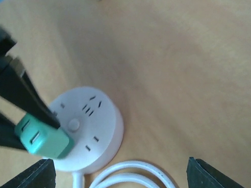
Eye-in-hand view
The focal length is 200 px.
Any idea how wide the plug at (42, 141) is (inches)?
1 inch.
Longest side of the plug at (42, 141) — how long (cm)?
6 centimeters.
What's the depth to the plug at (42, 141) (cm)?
18 centimeters.
